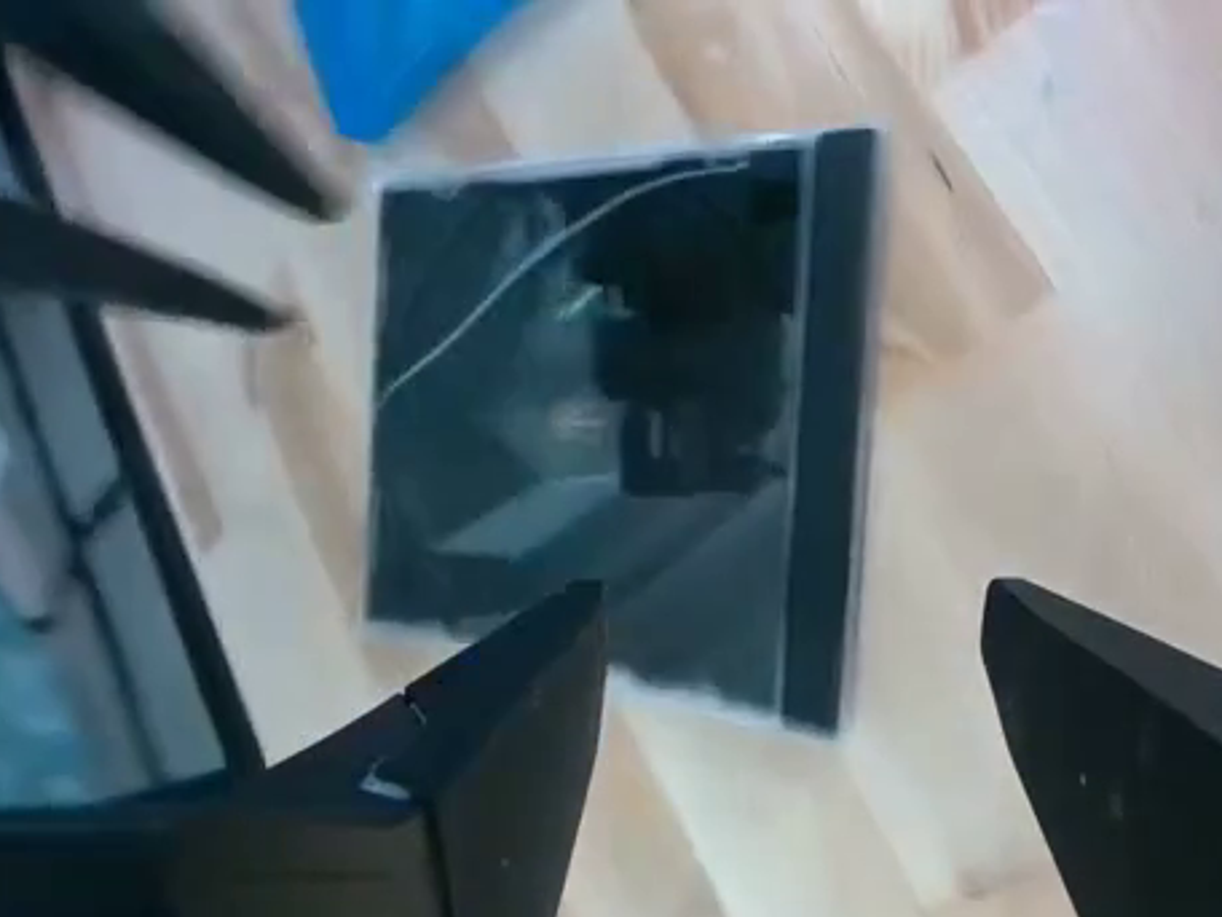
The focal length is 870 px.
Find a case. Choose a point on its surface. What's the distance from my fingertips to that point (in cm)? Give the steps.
Where the fingertips would meet: pixel (817, 633), depth ~ 10.9 cm
Case: pixel (606, 433), depth ~ 21.1 cm
Forward = object depth - fingertip depth = 21.1 - 10.9 = 10.2 cm
Right of the fingertips ~ -4.1 cm
Down from the fingertips ~ -3.1 cm
Total distance = sqrt(forward**2 + right**2 + down**2) = sqrt(10.2**2 + (-4.1)**2 + (-3.1)**2) = 11.4 cm
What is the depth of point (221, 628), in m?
0.285
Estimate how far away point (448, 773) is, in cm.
6.1
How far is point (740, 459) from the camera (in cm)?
19.4
